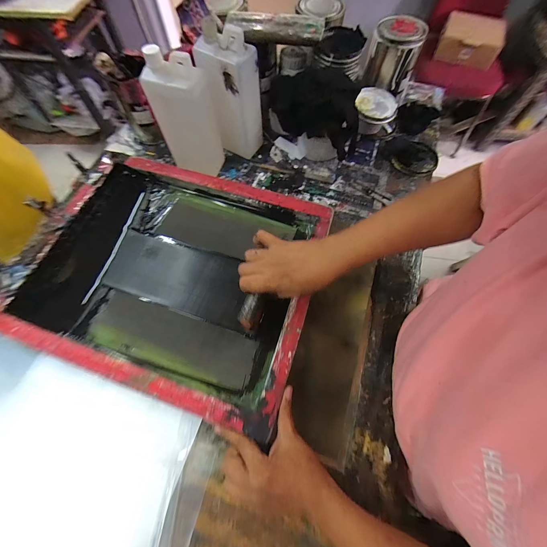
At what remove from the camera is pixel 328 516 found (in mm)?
304

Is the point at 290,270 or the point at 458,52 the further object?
the point at 458,52

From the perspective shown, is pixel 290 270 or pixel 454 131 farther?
pixel 454 131

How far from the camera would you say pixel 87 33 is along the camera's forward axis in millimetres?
1491

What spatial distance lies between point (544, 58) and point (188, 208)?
1.914 metres

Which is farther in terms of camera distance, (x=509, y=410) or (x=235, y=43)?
(x=235, y=43)

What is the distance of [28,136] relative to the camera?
6.310 feet

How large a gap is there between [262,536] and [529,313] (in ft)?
1.320

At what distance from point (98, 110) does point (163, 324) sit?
165.6cm

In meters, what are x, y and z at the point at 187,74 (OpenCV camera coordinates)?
(-0.139, -0.323, 0.430)

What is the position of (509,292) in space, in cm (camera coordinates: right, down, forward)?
(20.1, 1.6, 22.5)

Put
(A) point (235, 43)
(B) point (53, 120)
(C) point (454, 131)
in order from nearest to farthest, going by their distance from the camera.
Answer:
(A) point (235, 43)
(B) point (53, 120)
(C) point (454, 131)

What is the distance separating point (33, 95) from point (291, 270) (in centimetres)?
221.0

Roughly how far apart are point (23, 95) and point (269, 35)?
6.421 feet

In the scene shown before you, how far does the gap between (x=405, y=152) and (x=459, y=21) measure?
1.253 metres

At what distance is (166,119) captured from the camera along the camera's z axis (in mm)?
491

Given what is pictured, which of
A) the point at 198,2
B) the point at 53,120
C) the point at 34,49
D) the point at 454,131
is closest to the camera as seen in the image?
the point at 198,2

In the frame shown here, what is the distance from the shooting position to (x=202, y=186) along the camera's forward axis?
21.64 inches

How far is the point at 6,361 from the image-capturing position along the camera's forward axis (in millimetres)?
461

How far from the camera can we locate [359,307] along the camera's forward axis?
590 millimetres

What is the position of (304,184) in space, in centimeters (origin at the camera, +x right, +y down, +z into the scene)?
(6.7, -19.5, 58.2)

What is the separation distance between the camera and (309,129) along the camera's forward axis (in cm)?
55.8

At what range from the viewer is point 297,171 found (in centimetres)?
58.4
